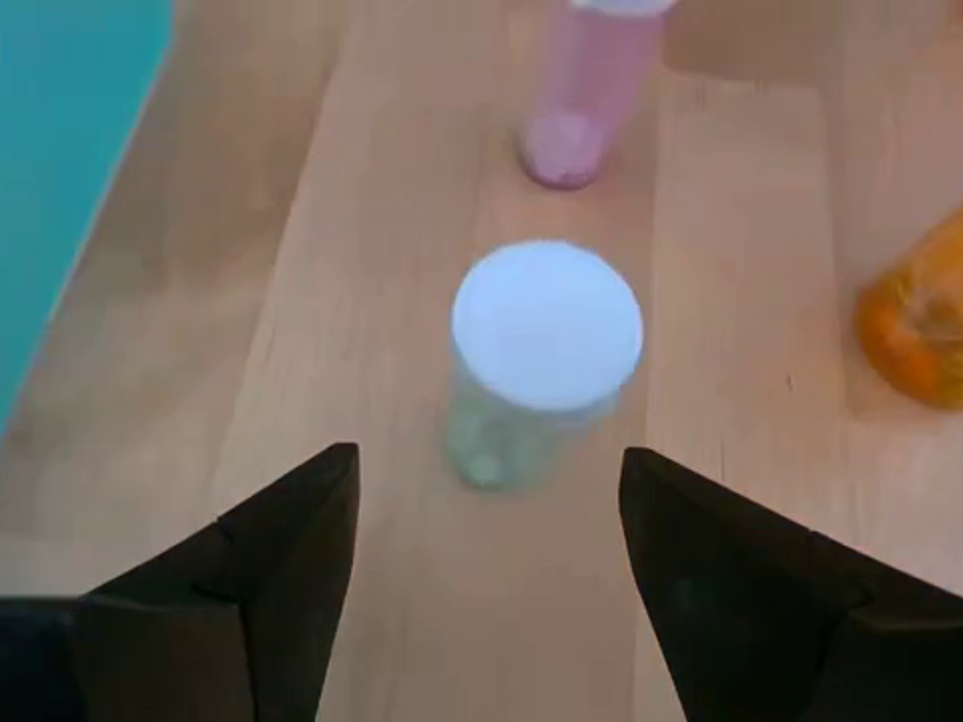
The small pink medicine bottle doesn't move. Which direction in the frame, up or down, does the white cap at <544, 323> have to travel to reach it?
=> Up
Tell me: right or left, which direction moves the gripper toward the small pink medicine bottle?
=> Right
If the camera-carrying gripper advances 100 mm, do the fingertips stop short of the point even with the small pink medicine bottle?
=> No
